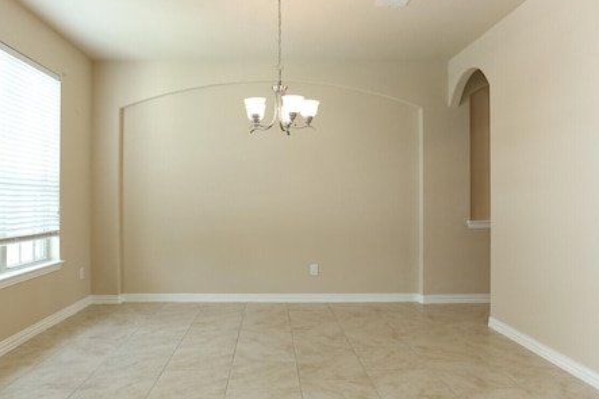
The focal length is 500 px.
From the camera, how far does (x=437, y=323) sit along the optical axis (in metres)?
4.83

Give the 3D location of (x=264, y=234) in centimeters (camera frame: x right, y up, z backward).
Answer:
(-41, -40, -572)

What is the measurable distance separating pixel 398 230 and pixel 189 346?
9.53 feet

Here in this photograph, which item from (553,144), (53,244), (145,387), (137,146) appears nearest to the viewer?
(145,387)

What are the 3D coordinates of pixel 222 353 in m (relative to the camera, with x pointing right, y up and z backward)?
(-0.59, -1.17, -3.74)

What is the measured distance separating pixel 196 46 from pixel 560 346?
4.08 meters

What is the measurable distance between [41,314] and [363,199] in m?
3.54

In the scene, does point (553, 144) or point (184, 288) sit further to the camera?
point (184, 288)

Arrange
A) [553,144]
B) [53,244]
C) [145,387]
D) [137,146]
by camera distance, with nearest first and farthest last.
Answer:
1. [145,387]
2. [553,144]
3. [53,244]
4. [137,146]

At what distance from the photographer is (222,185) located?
5.69 meters

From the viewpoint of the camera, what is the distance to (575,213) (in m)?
3.49

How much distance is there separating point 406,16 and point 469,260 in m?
2.85

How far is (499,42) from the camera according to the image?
14.9ft

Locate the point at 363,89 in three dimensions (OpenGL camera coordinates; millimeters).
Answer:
(702, 1230, -5754)

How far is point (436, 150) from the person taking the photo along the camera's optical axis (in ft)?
19.1

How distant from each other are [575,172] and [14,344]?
426 cm

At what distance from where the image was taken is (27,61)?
399 cm

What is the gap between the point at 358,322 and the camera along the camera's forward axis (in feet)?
15.8

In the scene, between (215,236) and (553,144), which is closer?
(553,144)

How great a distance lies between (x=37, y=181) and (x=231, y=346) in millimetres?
2197

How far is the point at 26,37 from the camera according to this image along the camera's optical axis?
397 cm

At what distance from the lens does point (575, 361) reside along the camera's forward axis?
346cm
